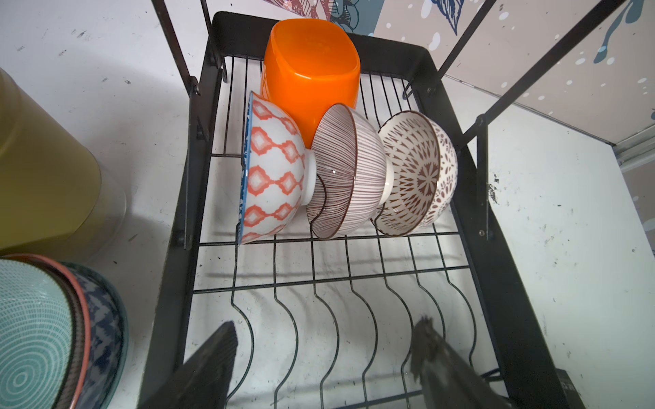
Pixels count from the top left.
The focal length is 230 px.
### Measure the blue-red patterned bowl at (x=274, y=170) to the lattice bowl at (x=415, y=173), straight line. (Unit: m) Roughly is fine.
0.13

